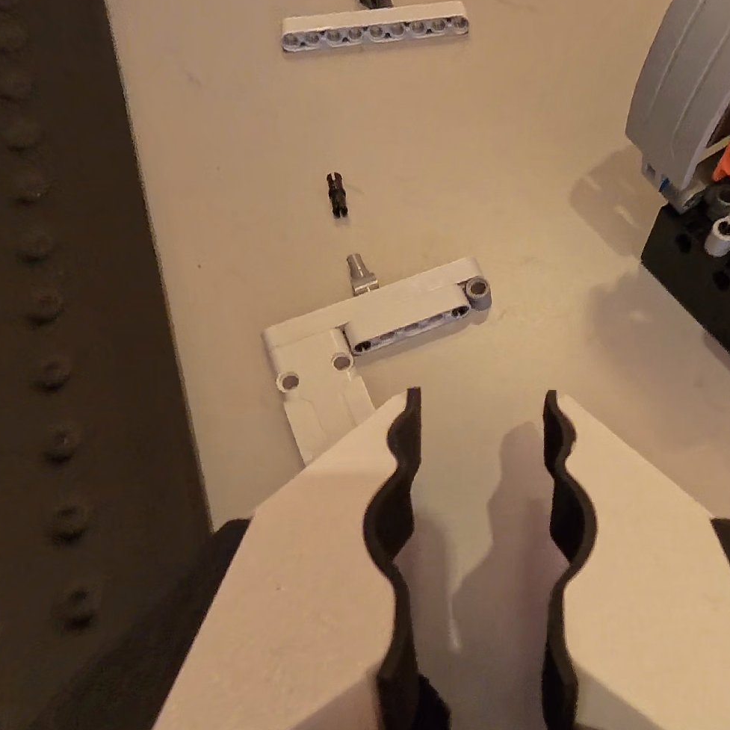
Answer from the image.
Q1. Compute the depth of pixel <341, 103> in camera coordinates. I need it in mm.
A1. 246 millimeters

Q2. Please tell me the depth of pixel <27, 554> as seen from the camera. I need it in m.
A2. 0.16 meters

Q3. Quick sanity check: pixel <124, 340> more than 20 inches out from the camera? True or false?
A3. false

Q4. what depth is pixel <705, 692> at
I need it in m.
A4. 0.06 meters

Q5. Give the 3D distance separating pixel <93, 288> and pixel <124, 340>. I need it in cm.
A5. 2 centimeters

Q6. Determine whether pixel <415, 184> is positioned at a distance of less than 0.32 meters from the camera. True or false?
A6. true

